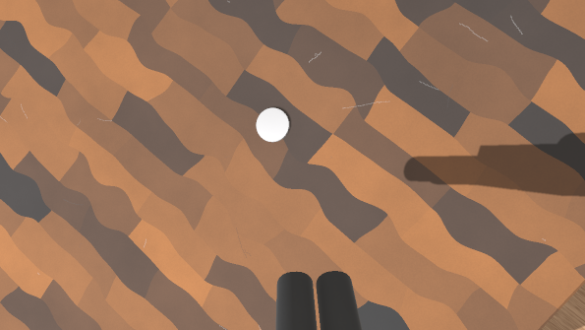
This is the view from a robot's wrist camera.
Estimate the distance between the camera and the coin at x=273, y=124. In millimetres, please. Answer in JSON.
Answer: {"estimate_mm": 257}
Distance of the point at x=180, y=193 from the lens (millimetres)? Answer in JSON.
Answer: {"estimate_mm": 274}
How far apart, point to point, are the point at x=50, y=214 and the coin at x=273, y=124 (millimetres)? Answer in JSON.
Answer: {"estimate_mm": 174}
